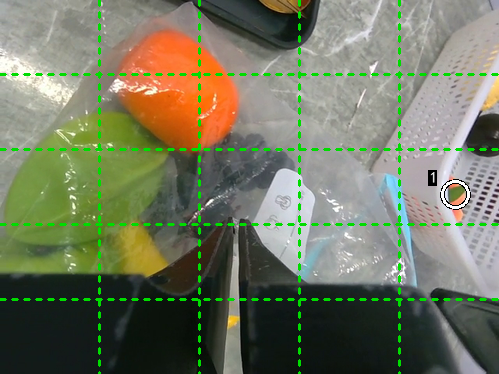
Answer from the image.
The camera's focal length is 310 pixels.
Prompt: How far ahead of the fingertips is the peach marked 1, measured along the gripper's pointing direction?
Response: 6.0 in

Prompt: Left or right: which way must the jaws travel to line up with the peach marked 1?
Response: Right

